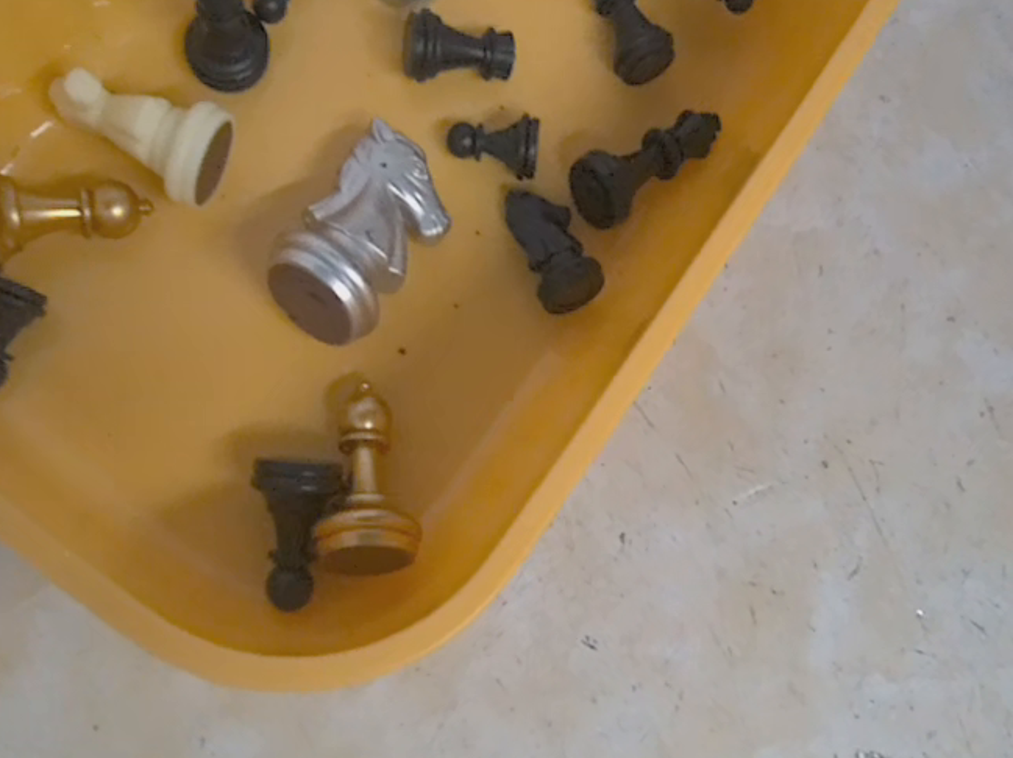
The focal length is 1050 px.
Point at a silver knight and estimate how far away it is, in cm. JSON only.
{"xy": [362, 226], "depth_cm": 24.9}
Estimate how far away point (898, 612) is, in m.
0.274
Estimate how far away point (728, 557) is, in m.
0.269
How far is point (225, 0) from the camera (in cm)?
25.4
